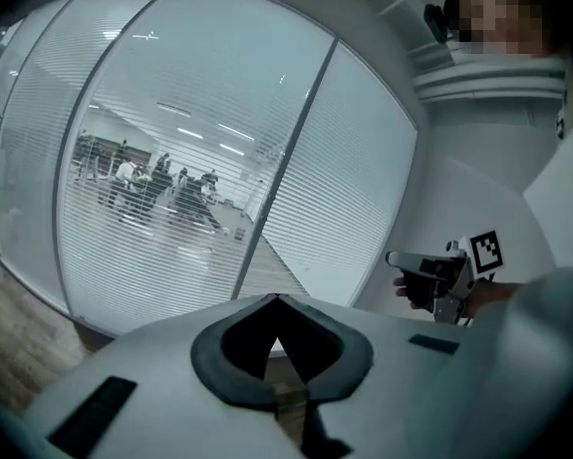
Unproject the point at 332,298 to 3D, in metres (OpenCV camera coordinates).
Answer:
(0.375, 0.563, 1.153)

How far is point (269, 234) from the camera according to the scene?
2.510 ft

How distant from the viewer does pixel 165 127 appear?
1.392ft

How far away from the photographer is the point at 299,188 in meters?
0.75

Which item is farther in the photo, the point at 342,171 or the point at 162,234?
the point at 342,171

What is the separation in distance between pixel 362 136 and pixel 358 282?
1.15 metres

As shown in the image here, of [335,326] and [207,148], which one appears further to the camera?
[207,148]

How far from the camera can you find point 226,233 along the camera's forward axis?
0.68 m

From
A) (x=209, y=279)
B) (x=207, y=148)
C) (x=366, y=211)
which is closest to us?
(x=207, y=148)

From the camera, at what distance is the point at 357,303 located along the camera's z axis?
131.9 centimetres

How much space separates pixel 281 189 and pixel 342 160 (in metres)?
0.42

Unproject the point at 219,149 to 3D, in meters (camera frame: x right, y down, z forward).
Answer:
(-0.281, -0.342, 0.552)

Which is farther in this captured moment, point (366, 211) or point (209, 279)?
point (366, 211)

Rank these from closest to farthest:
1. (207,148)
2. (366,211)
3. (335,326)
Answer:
(335,326) → (207,148) → (366,211)

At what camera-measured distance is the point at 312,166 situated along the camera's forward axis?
74.5cm

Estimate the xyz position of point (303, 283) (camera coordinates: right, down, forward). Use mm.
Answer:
(114, 359, 966)

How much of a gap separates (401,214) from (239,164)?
1.34m

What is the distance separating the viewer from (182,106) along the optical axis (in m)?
0.42

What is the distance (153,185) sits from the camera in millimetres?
480

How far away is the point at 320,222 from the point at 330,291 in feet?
1.95

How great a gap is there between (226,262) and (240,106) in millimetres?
748

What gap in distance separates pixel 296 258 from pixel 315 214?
28.4cm

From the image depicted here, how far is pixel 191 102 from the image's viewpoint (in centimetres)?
43.1
